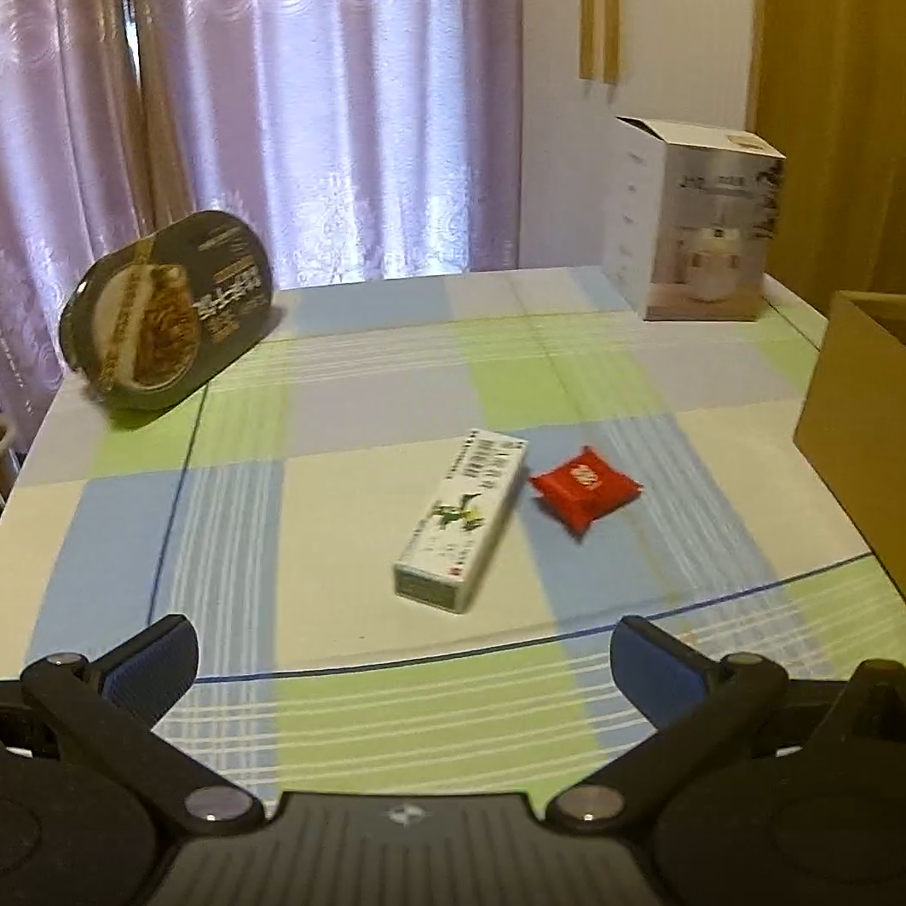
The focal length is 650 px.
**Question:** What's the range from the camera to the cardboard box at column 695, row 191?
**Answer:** approximately 48.3 centimetres

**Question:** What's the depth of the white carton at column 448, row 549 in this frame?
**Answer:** approximately 32.0 centimetres

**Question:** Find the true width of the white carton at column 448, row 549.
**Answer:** approximately 3.8 centimetres

